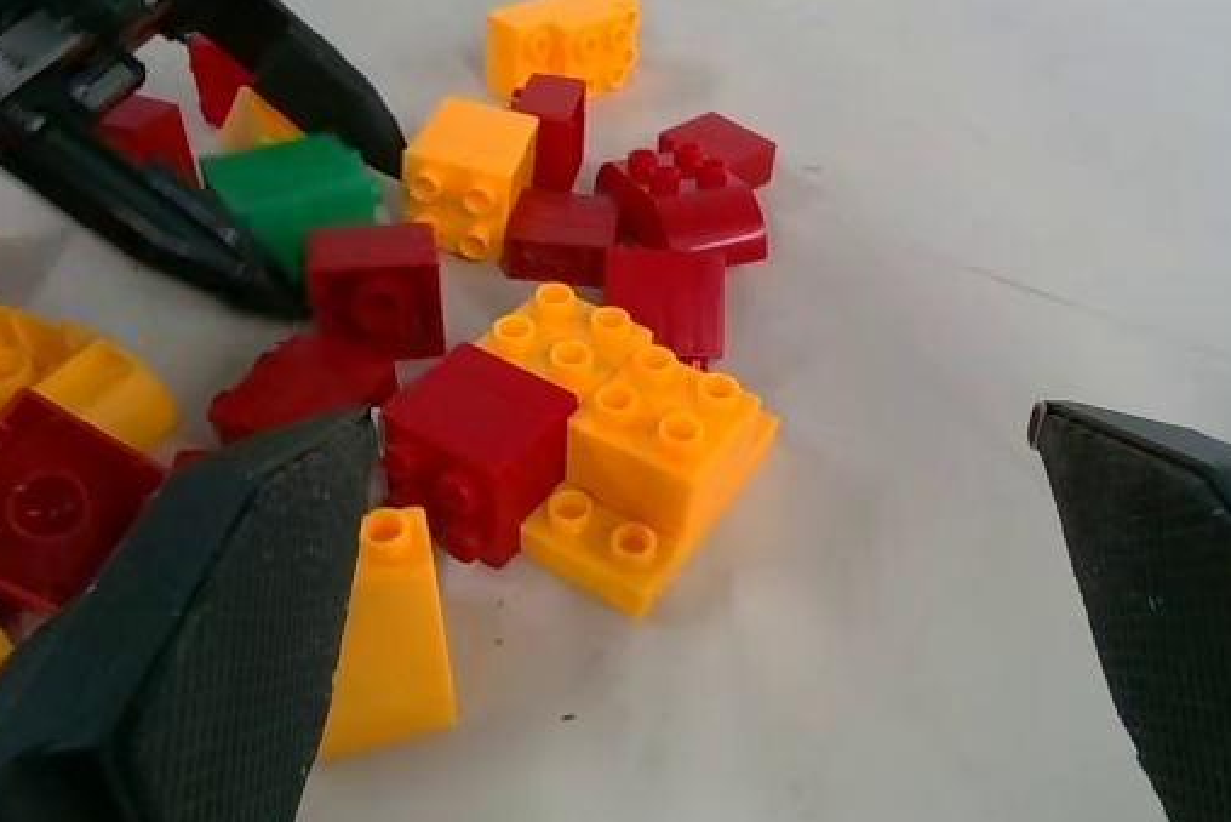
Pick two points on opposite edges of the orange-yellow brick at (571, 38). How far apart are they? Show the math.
Physical span ≈ 5.8 cm
Edges: (488, 41), (638, 37)
Span in the image = √((638 − 488)² + (41 − 37)²) = 150 px
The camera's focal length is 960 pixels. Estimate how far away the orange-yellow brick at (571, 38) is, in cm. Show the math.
Depth = focal length × physical span / span in the image = 960 × 5.8 / 150 = 37.1 cm
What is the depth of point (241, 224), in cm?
24.4
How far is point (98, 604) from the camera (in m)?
0.062
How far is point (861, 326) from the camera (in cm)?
28.1
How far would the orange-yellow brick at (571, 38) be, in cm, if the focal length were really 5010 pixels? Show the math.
Depth = focal length × physical span / span in the image = 5010 × 5.8 / 150 = 193.7 cm
